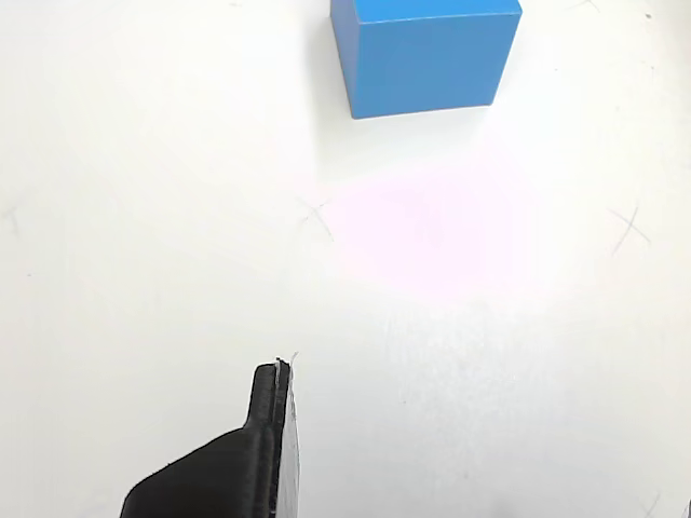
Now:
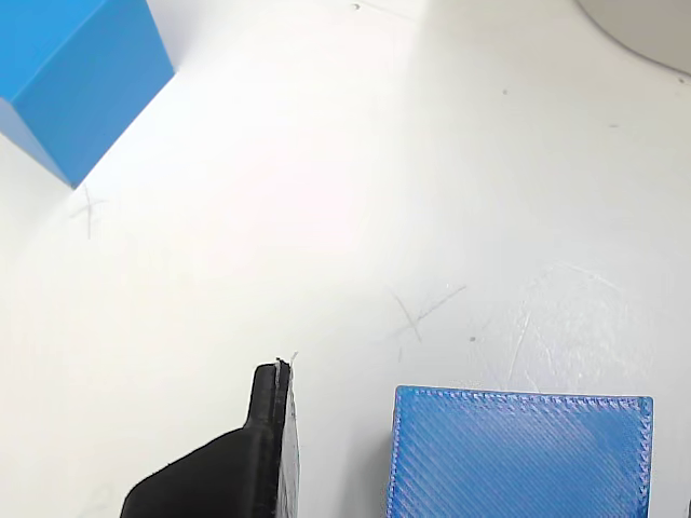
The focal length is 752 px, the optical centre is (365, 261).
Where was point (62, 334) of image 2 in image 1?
[90, 30]
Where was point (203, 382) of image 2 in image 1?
[192, 26]
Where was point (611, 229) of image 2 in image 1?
out of view
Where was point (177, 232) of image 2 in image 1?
out of view
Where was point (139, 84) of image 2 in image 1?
out of view
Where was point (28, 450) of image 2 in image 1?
[74, 97]
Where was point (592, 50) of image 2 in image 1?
out of view
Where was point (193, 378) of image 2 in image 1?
[185, 25]
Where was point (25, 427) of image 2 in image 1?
[69, 86]
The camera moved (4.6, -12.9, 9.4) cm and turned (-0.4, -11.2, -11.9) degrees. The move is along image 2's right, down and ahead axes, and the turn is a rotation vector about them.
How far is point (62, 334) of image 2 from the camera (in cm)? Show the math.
In image 1: (90, 30)
Lens distortion: too large to triangulate
Depth by eye ≈ 18.5 cm
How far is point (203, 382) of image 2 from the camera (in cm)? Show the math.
In image 1: (192, 26)
Lens distortion: too large to triangulate
Depth by eye ≈ 17.9 cm
